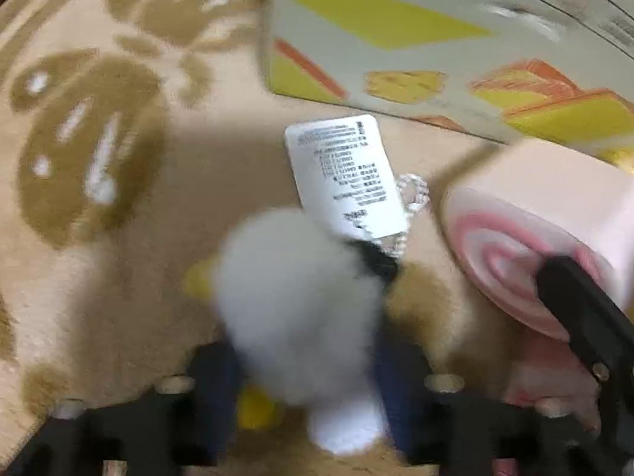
**Question:** I need the pink roll at the white fluffy plush. Do I move it left or right in the picture?
**Answer:** Left

**Question:** Which direction on screen, down or up, brings the white fluffy plush to the pink roll?
**Answer:** Up

**Question:** With the gripper camera view in mind, would the white fluffy plush be narrower than 3cm? (Y/N)
**Answer:** N

